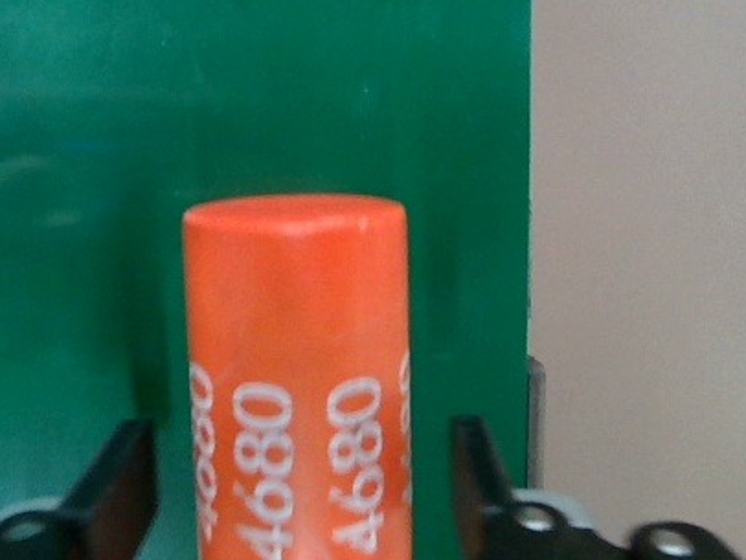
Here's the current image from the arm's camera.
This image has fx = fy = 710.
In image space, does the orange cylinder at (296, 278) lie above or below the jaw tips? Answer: above
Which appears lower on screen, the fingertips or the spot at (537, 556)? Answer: the spot at (537, 556)
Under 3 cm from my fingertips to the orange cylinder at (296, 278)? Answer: no
